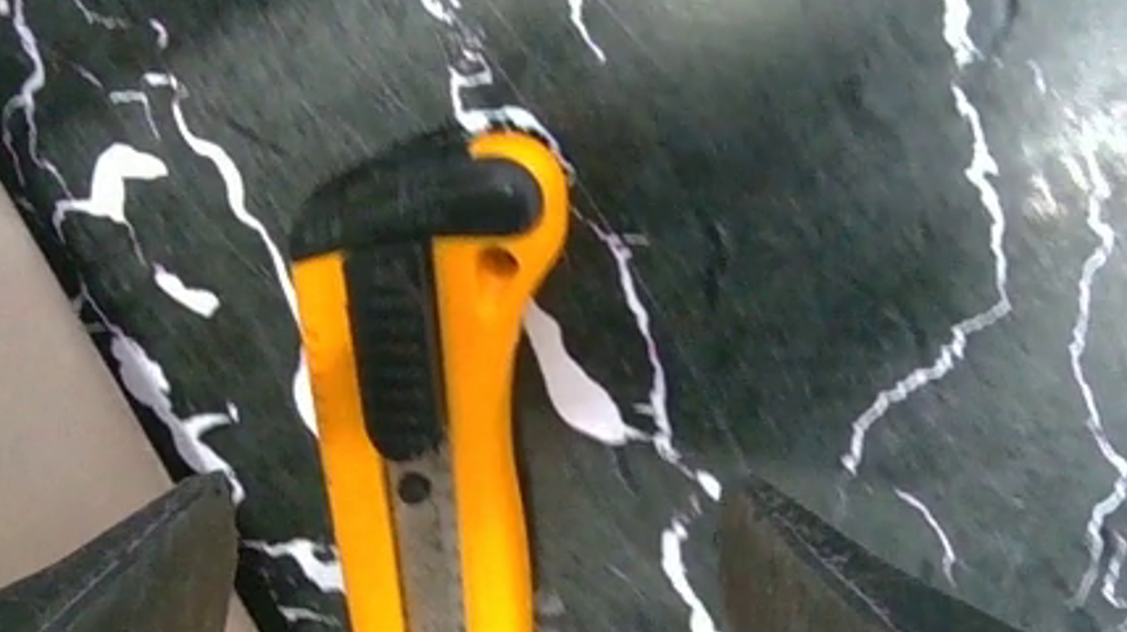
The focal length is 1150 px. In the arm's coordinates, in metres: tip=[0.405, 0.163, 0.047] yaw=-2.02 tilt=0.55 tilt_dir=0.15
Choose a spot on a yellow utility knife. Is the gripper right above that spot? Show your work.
Yellow utility knife: pixel (425, 235)
Going straight down, the gripper lands at: (466, 432)
Gap right in the picture ≈ -0.005 m
Gap up in the picture ≈ 0.030 m
Picture right, in the arm's axes = (cos(yaw), sin(yaw)) = (cos(-2.02), sin(-2.02)) = (-0.434, -0.901)
Picture up, in the arm's axes = (-sin(yaw), cos(yaw)) = (0.901, -0.434)
Move = gap right × picture right + gap up × picture up = -0.005 × (-0.434, -0.901) + 0.030 × (0.901, -0.434) = (0.029, -0.009) m
Goal = tip + move = (0.405, 0.163) + (0.029, -0.009) = (0.434, 0.154) m
Distance to move = √(0.029² + (-0.009)²) = 0.030 m
Lined up (within 0.02 m)? 0.030 ≥ 0.02, so no
